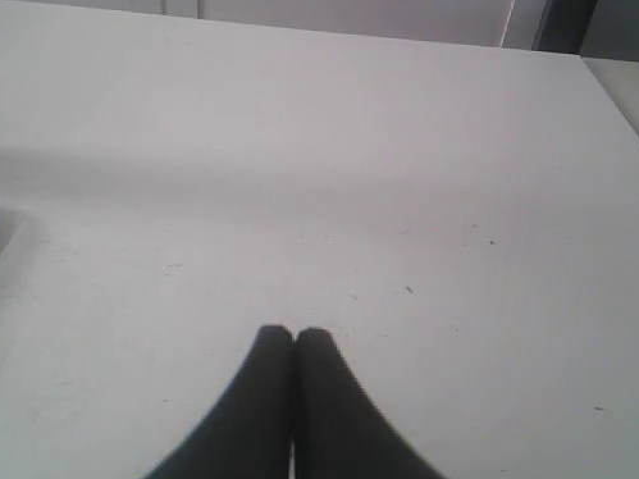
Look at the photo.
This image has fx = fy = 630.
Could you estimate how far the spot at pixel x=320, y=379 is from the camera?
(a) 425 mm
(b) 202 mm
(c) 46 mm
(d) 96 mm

d

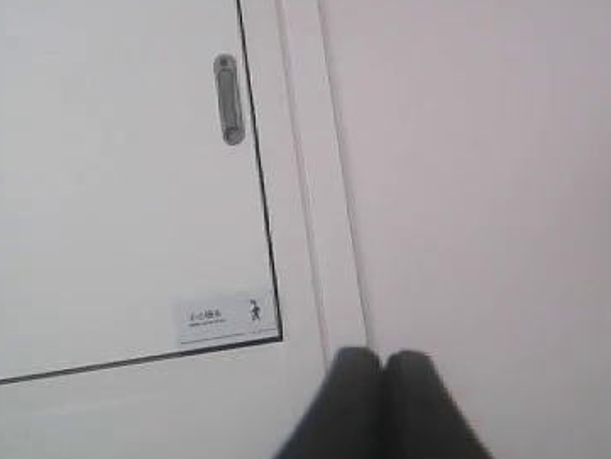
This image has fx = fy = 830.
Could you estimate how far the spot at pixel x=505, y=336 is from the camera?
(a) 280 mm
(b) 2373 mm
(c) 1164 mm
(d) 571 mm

c

